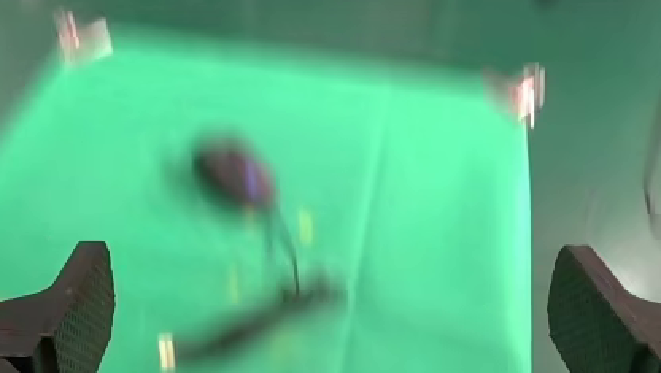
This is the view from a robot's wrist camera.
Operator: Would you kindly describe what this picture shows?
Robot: A blurry view between two dark gripper fingers shows a bright green sheet held at its corners by shiny tape, with a dark rounded object, a thin cord and a few small yellowish pieces on it.
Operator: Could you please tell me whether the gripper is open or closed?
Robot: It is open.
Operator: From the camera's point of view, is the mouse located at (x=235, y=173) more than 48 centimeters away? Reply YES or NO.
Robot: YES
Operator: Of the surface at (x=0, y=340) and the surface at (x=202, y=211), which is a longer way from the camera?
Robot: surface at (x=202, y=211)
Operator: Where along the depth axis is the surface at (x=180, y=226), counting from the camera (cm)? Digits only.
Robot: 63.4
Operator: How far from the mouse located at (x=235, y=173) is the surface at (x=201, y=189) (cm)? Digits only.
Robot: 3.7
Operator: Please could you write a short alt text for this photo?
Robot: Blurred wrist-camera view of dark objects on a bright green sheet, framed by two gripper fingers.
